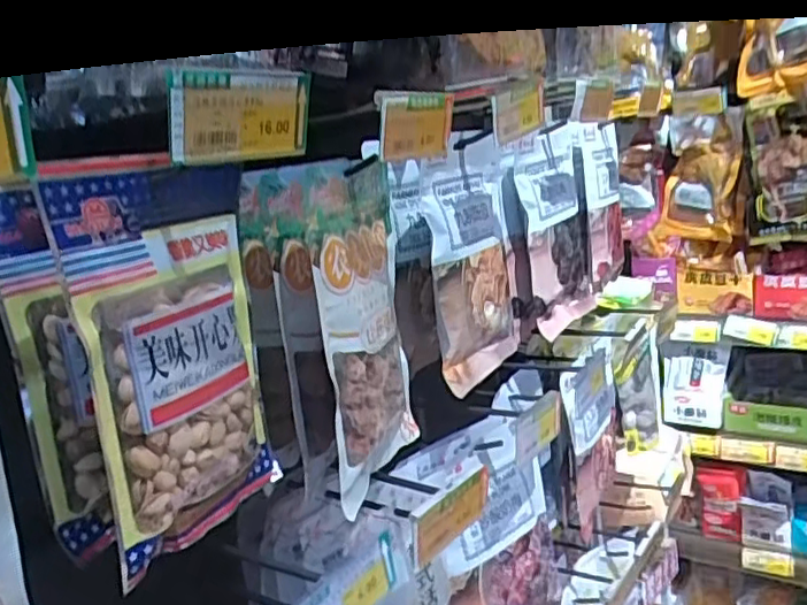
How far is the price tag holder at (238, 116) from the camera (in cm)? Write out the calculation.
Edges: (168, 116), (308, 116)
True size ≈ 6.8 cm
Size in the image = 308 - 168 = 140 px
Focal length ≈ 710 px
Distance = focal length × true size / size in the image = 710 × 6.8 / 140 = 34.5 cm
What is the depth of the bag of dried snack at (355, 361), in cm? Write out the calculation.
Edges: (315, 190), (355, 519)
True size ≈ 24.4 cm
Size in the image = √((355 - 315)² + (519 - 190)²) = 331 px
Distance = focal length × true size / size in the image = 710 × 24.4 / 331 = 52.3 cm
